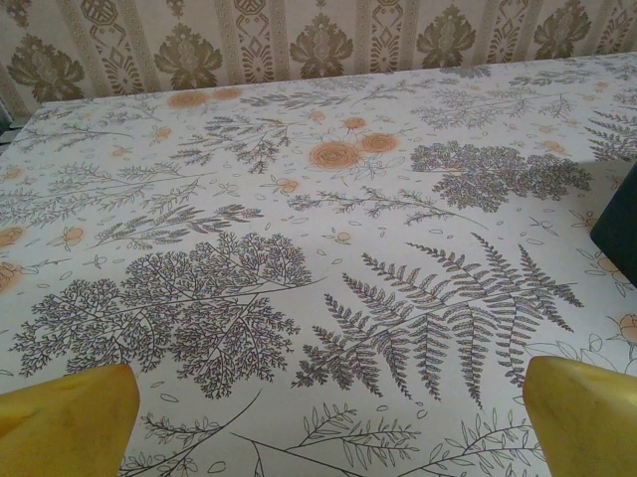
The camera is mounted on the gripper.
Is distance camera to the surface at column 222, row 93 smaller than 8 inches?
no
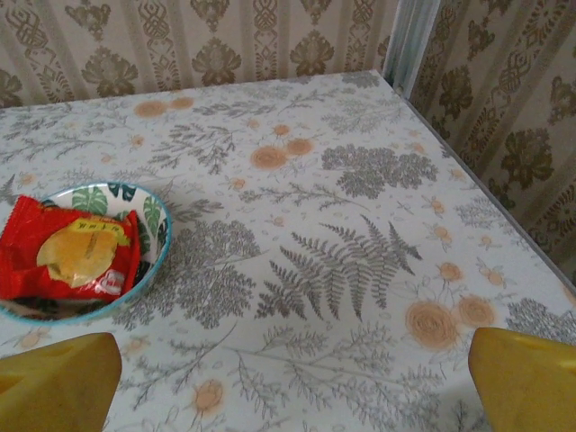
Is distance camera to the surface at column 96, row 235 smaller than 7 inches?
no
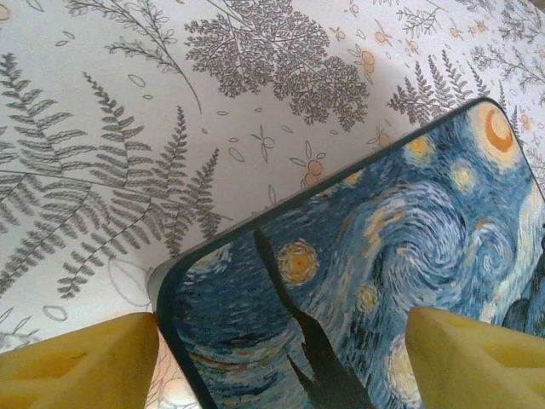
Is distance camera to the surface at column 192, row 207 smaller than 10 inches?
yes
